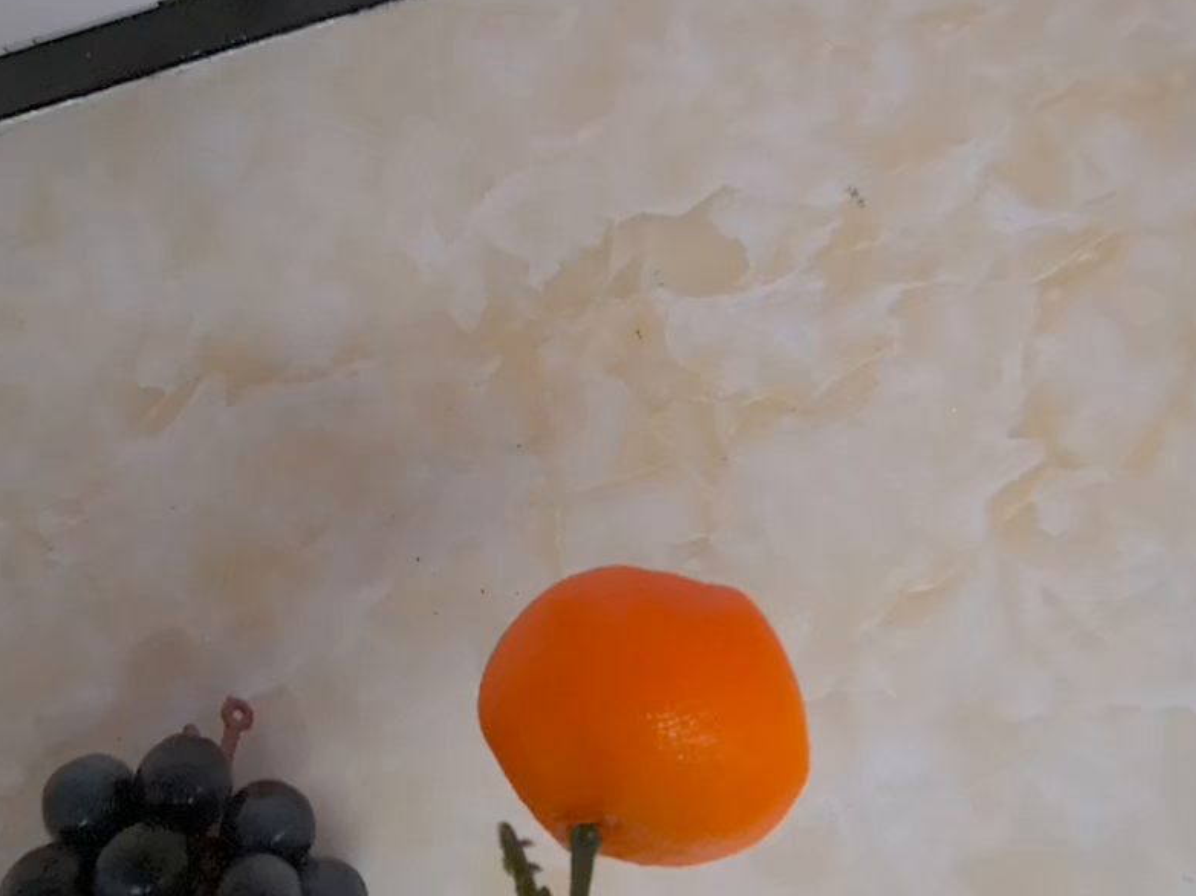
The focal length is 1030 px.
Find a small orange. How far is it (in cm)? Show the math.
Pixel: (633, 693)
Endpoints: (481, 715), (803, 715)
Apparent size = 803 − 481 = 322 px
Real size ≈ 4.0 cm
Depth = focal length × real size / apparent size = 1030 × 4.0 / 322 = 12.8 cm
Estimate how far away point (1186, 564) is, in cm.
25.2
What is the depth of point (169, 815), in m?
0.199
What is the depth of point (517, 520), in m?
0.251
